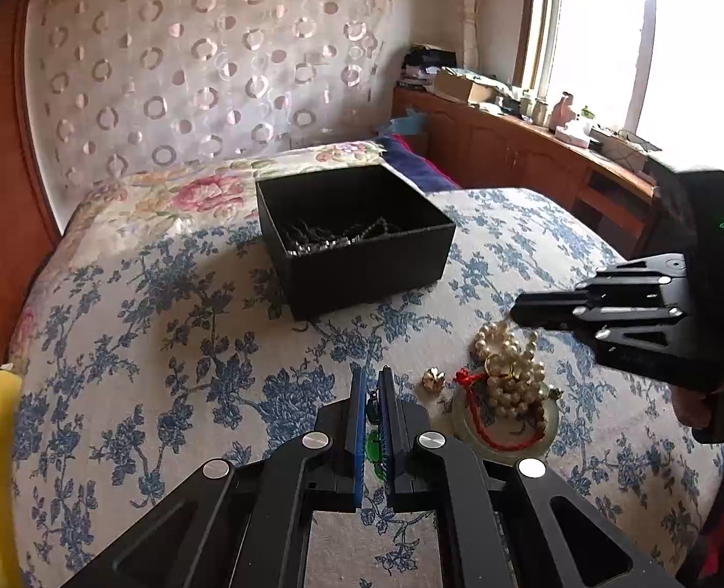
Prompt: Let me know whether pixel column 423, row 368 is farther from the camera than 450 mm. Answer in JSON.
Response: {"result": false}

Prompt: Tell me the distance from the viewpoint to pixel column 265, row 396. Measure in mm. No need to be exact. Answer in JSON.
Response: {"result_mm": 179}

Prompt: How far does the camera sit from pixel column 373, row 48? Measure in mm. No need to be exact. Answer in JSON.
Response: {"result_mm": 1674}

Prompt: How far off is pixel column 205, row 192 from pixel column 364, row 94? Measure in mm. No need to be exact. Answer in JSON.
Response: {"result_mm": 1455}

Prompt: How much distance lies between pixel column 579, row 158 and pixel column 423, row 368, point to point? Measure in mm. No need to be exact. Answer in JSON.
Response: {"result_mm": 1334}

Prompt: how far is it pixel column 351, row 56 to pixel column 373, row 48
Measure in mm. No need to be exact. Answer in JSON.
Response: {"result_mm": 166}

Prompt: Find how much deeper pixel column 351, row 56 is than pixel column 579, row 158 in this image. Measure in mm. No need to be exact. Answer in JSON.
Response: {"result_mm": 645}

